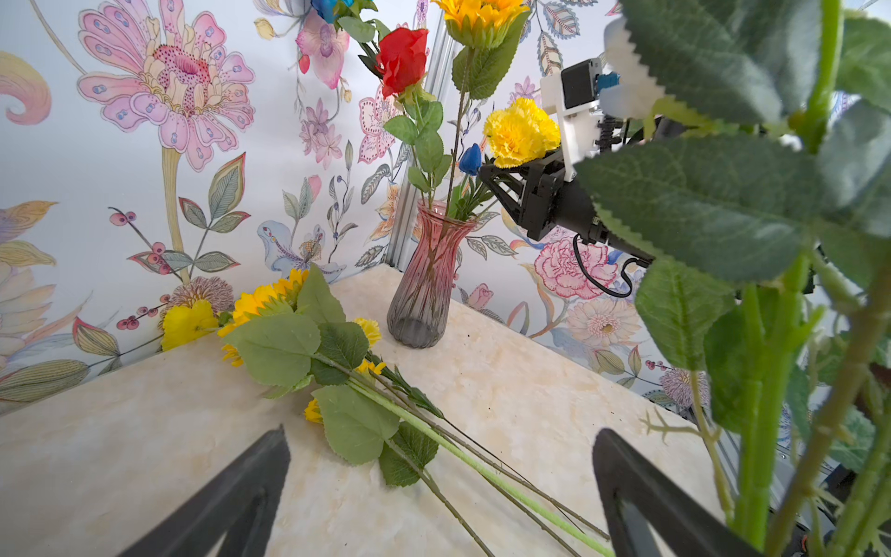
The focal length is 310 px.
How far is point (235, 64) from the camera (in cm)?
34.9
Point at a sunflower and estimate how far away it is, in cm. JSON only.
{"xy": [478, 20], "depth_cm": 27.2}
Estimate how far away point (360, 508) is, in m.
0.29
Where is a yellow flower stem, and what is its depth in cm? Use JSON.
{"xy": [366, 391], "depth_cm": 33.7}
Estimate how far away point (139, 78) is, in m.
0.28
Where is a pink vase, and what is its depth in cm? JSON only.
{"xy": [419, 306], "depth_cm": 50.2}
